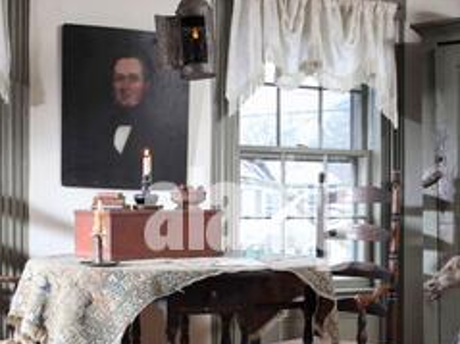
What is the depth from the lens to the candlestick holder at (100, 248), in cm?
283.1
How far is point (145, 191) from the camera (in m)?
3.135
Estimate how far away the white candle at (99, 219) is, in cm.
291.2
